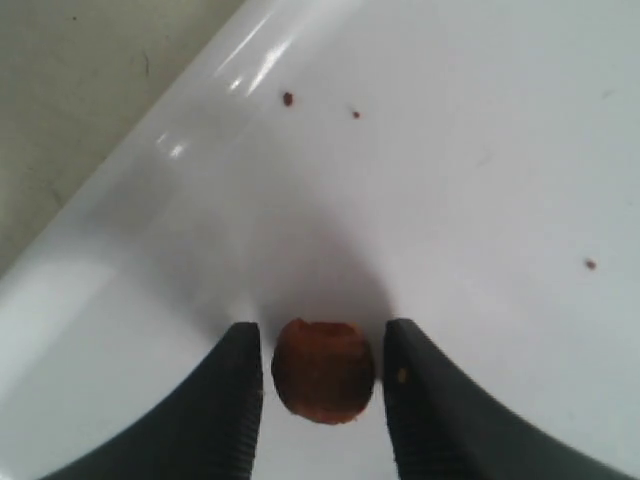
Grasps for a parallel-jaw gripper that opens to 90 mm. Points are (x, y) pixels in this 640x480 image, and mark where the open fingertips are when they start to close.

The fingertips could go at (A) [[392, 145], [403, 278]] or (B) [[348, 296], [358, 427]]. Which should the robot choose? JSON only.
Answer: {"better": "B", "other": "misses"}

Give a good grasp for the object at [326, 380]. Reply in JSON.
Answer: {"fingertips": [[239, 358], [421, 367]]}

